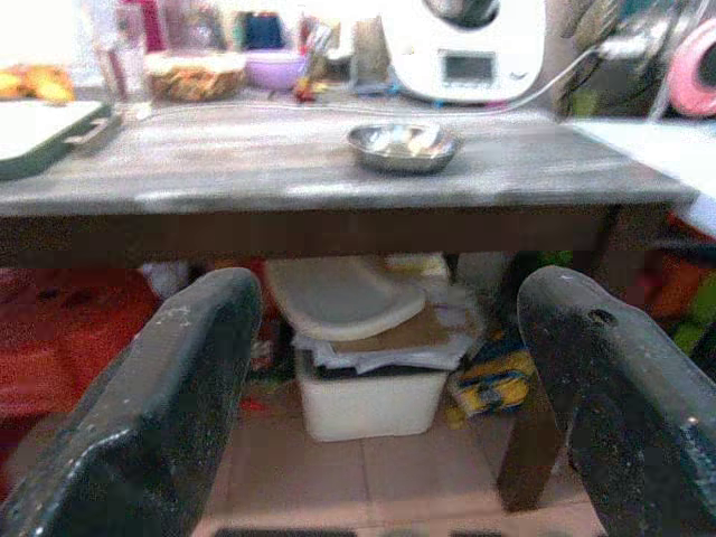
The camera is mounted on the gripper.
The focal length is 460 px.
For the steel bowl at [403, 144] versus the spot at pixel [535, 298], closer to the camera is the spot at pixel [535, 298].
